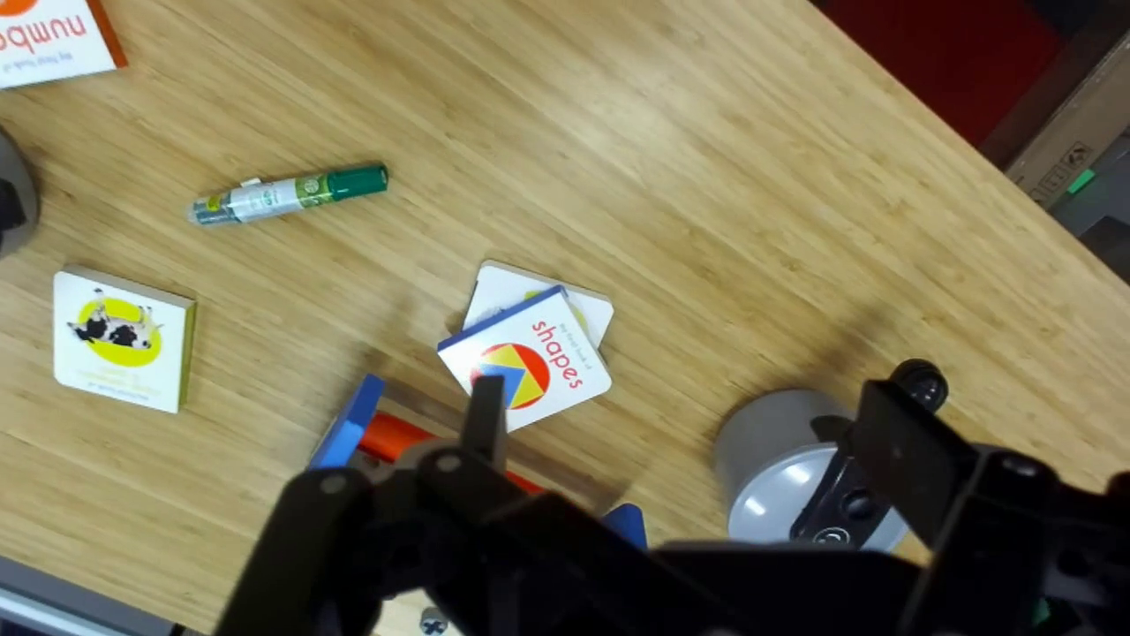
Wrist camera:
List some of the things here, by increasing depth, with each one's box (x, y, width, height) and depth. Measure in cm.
green marker: [187, 164, 201, 61]; 42.5 cm
white cow book: [463, 261, 151, 86]; 46.4 cm
white cow book: [437, 285, 175, 146]; 47.9 cm
white cow book: [54, 266, 142, 147]; 48.5 cm
cardboard box: [1006, 34, 124, 174]; 124.1 cm

